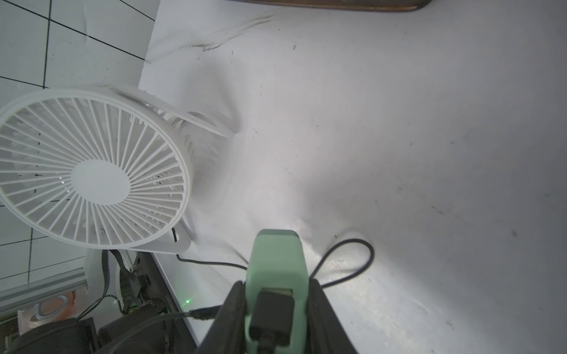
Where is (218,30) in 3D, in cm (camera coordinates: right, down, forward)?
(-6.4, -14.7, 21.2)

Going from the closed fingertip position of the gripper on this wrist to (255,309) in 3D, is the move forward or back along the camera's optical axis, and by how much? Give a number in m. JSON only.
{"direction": "back", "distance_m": 0.025}

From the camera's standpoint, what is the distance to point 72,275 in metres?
0.480

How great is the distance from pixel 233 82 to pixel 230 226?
135mm

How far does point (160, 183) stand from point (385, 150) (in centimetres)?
17.6

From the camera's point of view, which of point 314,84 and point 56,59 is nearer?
point 314,84

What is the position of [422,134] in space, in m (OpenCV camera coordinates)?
(0.082, -0.023, 0.113)

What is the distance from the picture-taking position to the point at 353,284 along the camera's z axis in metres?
0.134

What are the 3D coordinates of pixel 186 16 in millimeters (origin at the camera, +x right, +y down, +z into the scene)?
(-114, -186, 246)

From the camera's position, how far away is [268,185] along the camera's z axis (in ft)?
0.567

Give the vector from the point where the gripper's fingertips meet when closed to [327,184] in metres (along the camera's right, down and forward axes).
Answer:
(0.035, -0.046, 0.049)

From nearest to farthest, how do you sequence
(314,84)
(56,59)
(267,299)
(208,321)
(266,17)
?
(267,299)
(314,84)
(266,17)
(208,321)
(56,59)

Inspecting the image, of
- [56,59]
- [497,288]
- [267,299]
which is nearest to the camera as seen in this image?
[267,299]

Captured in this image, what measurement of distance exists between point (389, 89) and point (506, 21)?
5.3 centimetres

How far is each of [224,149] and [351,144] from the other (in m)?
0.126

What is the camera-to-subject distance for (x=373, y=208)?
0.417ft

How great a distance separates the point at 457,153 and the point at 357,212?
2.40 inches

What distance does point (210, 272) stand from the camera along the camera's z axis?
0.218 meters

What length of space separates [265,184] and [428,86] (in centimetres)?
12.7

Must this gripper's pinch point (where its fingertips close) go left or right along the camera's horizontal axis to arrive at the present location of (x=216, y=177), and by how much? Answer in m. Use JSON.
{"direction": "left", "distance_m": 0.067}

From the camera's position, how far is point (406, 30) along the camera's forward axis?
117 millimetres

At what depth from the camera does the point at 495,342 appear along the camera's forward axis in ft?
0.319

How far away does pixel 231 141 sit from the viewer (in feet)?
0.651

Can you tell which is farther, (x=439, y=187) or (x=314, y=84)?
(x=314, y=84)

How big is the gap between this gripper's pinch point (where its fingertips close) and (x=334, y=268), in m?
0.062

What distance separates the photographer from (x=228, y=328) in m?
0.064
